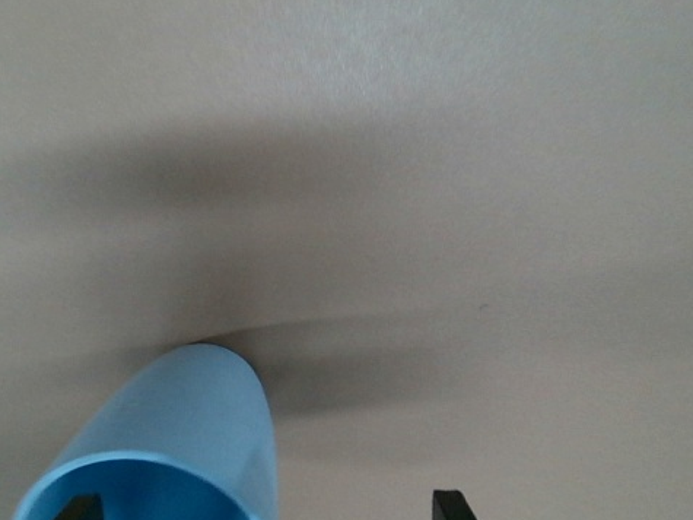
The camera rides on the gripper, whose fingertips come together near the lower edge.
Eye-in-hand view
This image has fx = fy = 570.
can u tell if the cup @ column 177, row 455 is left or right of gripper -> left
